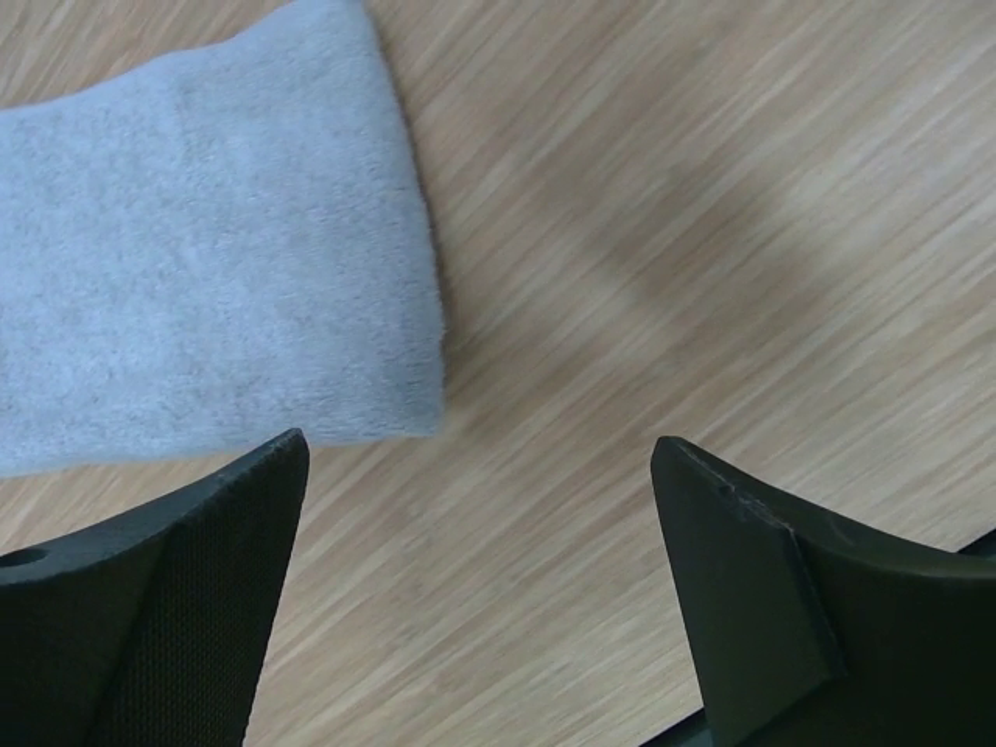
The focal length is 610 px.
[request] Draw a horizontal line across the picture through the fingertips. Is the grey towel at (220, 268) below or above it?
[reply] above
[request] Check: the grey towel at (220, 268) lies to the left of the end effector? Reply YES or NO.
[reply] YES
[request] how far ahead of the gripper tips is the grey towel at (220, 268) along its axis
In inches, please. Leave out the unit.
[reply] 3.1
